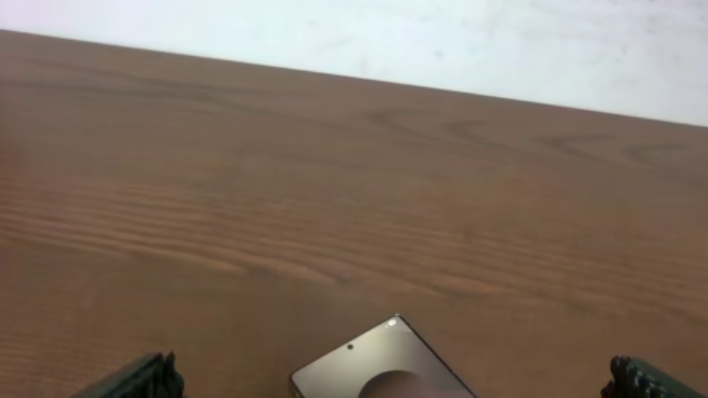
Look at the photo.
When the spot at (506,223) and the spot at (450,149) are compared by camera distance, the farther is the spot at (450,149).
distance from the spot at (251,336) to the spot at (683,263) is roughly 34 cm
Between the spot at (415,395) and the spot at (683,263), the more distant from the lens is the spot at (683,263).
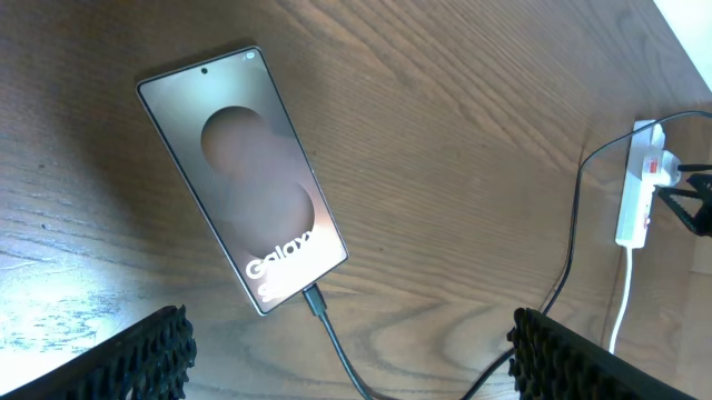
When the spot at (492,225) and the spot at (338,256) are compared by camera distance, the farther is the spot at (492,225).
distance from the spot at (338,256) to the spot at (154,63) is roughly 17 cm
Between the spot at (154,63) and the spot at (546,288), the more distant from the lens is the spot at (546,288).
